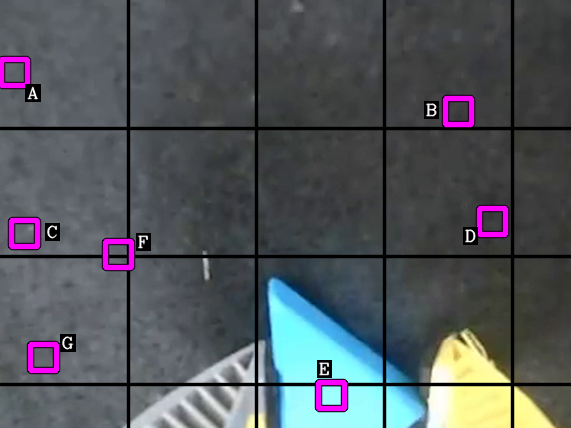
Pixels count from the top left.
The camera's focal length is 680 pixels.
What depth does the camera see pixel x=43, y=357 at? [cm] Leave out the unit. 11
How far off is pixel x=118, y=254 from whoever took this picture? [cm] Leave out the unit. 10
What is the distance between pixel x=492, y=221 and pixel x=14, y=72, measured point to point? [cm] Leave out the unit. 7
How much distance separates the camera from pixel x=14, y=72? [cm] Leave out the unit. 9
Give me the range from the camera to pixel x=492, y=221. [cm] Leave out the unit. 10
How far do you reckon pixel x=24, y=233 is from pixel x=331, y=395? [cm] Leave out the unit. 5
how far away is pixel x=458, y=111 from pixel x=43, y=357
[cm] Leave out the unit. 8
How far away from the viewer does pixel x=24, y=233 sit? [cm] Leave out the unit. 10
